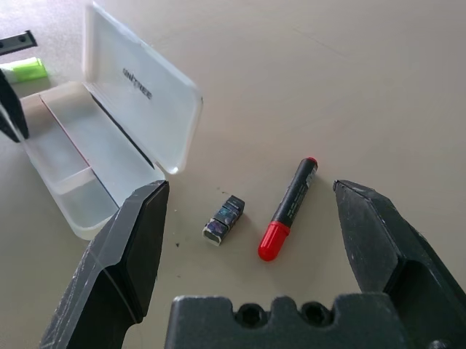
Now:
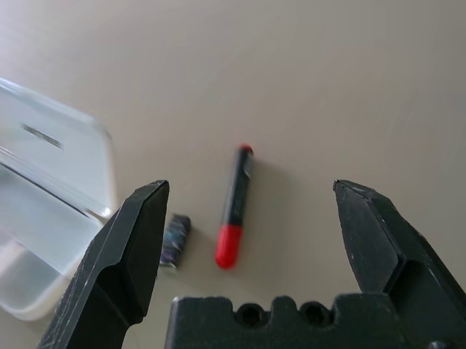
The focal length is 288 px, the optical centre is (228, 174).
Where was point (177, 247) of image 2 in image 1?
[227, 225]
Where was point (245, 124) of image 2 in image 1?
[317, 138]
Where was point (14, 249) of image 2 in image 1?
[87, 175]
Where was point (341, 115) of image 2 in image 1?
[411, 161]
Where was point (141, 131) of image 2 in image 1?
[219, 112]
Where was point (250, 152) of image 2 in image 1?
[315, 166]
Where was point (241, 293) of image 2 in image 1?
[272, 287]
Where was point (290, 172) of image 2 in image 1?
hidden
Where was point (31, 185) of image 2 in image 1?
[113, 125]
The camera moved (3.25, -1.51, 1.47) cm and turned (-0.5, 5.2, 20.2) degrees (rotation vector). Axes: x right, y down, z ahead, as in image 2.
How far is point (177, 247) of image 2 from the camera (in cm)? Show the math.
In image 1: (227, 225)
Lens distortion: small
Without the rotation = (227, 225) rotated by (0.5, -5.2, -20.2) degrees = (219, 224)
Parallax in x = 219 − 177 = 42 px
Pixels from centre = 219 − 228 = -9 px
Depth = (focal length × move right − pixels from centre × move ahead) ÷ parallax = (288 × 3.25 − (-9) × 1.47) ÷ 42 = (936 − (-13.23)) ÷ 42 = 949.23 ÷ 42 = 22.6 cm
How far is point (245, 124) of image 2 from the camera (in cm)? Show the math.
In image 1: (317, 138)
Lens distortion: small
Without the rotation = (317, 138) rotated by (0.5, -5.2, -20.2) degrees = (272, 113)
Parallax in x = 272 − 245 = 27 px
Pixels from centre = 272 − 228 = 44 px
Depth = (focal length × move right − pixels from centre × move ahead) ÷ parallax = (288 × 3.25 − 44 × 1.47) ÷ 27 = (936 − 64.68) ÷ 27 = 871.32 ÷ 27 = 32.3 cm
